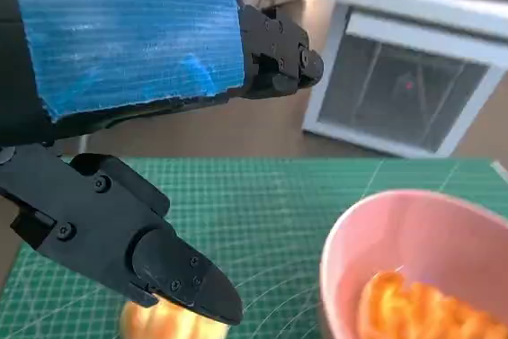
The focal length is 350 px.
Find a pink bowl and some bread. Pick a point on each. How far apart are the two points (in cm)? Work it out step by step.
Pink bowl: pixel (450, 244), depth ≈ 30.1 cm
Bread: pixel (416, 322), depth ≈ 24.6 cm
Gap across the image ≈ 6.9 cm
Depth gap = 30.1 - 24.6 = 5.5 cm
Distance = √(gap across the image² + depth gap²) = √(6.9² + 5.5²) = 8.8 cm
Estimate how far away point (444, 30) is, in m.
0.890
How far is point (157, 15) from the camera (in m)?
0.064
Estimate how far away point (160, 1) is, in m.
0.064
